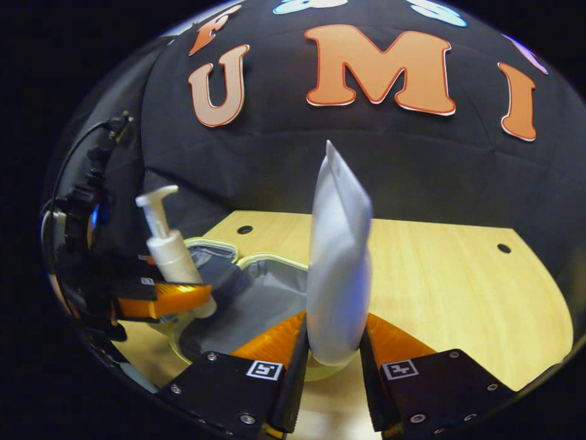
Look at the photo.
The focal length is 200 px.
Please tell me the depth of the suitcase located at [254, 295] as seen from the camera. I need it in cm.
36.1 centimetres, roughly.
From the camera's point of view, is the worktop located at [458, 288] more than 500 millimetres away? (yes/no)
no
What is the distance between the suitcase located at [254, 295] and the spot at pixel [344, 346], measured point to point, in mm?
Approximately 298 millimetres.
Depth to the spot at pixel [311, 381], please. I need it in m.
That's 0.198 metres.
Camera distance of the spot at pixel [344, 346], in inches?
It's about 3.6 inches away.
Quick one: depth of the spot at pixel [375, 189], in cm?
Around 54.1 centimetres.
